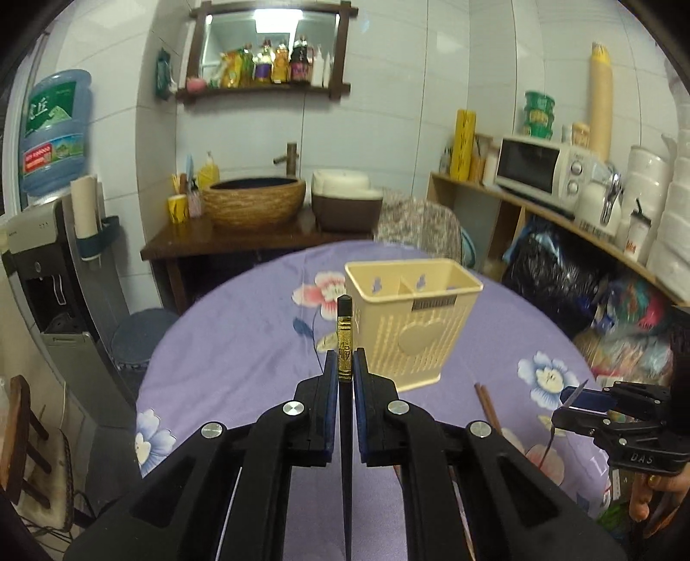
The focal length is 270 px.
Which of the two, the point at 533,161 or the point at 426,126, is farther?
the point at 426,126

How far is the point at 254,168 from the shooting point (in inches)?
41.58

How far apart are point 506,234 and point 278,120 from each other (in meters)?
1.176

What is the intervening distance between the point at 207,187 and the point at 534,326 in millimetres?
1041

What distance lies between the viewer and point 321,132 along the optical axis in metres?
1.052

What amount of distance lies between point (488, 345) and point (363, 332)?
0.284m

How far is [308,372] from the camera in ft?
1.109

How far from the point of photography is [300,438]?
0.230 ft

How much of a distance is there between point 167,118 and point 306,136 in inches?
25.13

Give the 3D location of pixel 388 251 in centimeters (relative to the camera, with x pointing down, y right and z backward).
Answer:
(-9.7, 11.0, -67.2)

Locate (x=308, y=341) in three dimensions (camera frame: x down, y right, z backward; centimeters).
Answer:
(7.8, -5.5, -38.7)

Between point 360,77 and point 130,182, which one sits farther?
point 360,77

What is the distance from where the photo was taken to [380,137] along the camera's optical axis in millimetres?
1129

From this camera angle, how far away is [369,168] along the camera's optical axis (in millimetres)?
1202

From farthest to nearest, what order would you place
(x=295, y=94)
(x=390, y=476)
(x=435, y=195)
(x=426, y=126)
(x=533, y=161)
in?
(x=435, y=195), (x=426, y=126), (x=295, y=94), (x=533, y=161), (x=390, y=476)

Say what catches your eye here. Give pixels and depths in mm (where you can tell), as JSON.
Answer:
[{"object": "woven basin", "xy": [255, 200], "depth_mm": 737}, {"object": "microwave", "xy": [538, 166], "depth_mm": 723}, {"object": "cream utensil holder", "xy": [413, 319], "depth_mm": 253}, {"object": "gold band", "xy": [343, 350]}]

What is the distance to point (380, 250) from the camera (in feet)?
2.212

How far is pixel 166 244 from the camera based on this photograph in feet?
2.317
